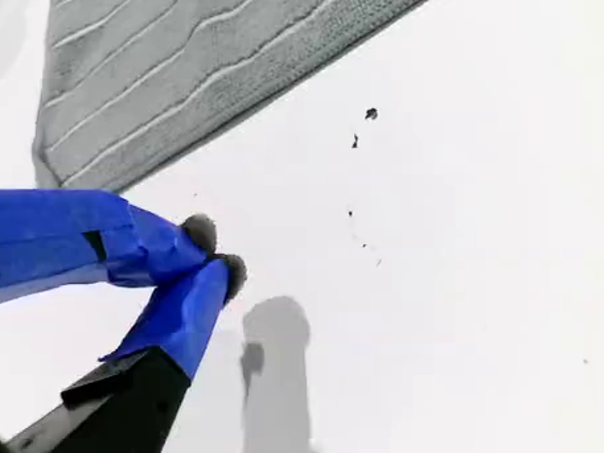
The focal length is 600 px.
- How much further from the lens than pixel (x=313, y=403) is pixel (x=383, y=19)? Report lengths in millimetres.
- 22 mm
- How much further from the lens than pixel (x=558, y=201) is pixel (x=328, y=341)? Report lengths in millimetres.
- 20 mm
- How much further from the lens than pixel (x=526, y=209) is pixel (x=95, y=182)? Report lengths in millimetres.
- 93 mm
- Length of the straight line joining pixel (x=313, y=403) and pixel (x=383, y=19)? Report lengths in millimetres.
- 102 mm
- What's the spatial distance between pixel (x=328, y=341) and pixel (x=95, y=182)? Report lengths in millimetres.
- 121 mm
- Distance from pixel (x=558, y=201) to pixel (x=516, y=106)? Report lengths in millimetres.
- 25 mm
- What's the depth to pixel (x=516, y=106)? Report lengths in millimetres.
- 135 mm
